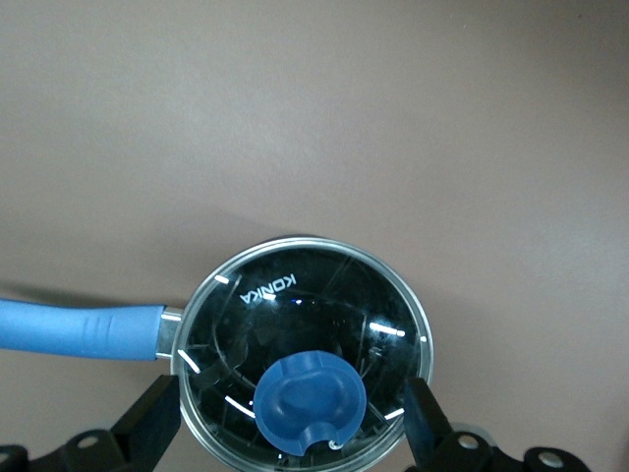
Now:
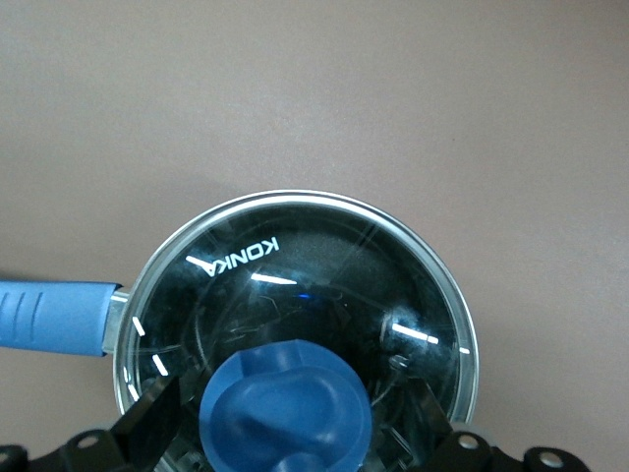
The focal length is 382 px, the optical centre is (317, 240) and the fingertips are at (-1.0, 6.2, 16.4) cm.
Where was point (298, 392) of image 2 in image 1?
[317, 383]
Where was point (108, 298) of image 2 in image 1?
[159, 317]
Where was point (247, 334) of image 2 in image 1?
[271, 340]
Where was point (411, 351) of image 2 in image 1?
[384, 344]
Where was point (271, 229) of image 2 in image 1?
[288, 266]
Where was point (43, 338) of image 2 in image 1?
[114, 350]
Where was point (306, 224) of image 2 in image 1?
[313, 261]
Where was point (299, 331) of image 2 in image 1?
[310, 337]
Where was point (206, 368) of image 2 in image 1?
[241, 366]
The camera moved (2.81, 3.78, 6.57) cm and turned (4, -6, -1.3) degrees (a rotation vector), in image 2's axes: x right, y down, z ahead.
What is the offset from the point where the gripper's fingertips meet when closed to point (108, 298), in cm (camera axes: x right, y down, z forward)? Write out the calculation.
In image 1: (159, 317)
Lens distortion: small
With the camera's turn undone = (159, 317) rotated by (-4, 6, 1.3) degrees = (200, 339)
Parallax in x = 200 − 108 = 92 px
Pixels from centre = 200 − 317 = -117 px
Depth = (focal length × move right − pixels from centre × move ahead) / parallax = (382 × 2.81 − (-117) × 6.57) / 92 = (1073.42 − (-768.69)) / 92 = 1842.11 / 92 = 20.0 cm
Right of the camera = (x − centre x) × depth / focal length = (108 − 317) × 20.0 / 382 = -10.9 cm
Down from the camera = (y − centre y) × depth / focal length = (298 − 240) × 20.0 / 382 = 3.0 cm
Offset = (right, down, depth) − fingertips = (-10.9, 3.0, 20.0) − (-1.0, 6.2, 16.4) = (-9.9, -3.2, 3.6) cm
Between the fingers? no
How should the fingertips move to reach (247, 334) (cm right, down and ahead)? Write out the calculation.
In image 1: (271, 340)
Lens distortion: small
With the camera's turn undone = (271, 340) rotated by (-4, 6, 1.3) degrees = (308, 368)
Parallax in x = 308 − 247 = 61 px
Pixels from centre = 308 − 317 = -9 px
Depth = (focal length × move right − pixels from centre × move ahead) / parallax = (382 × 2.81 − (-9) × 6.57) / 61 = (1073.42 − (-59.13)) / 61 = 1132.55 / 61 = 18.6 cm
Right of the camera = (x − centre x) × depth / focal length = (247 − 317) × 18.6 / 382 = -3.4 cm
Down from the camera = (y − centre y) × depth / focal length = (334 − 240) × 18.6 / 382 = 4.6 cm
Offset = (right, down, depth) − fingertips = (-3.4, 4.6, 18.6) − (-1.0, 6.2, 16.4) = (-2.4, -1.6, 2.2) cm
Between the fingers? no
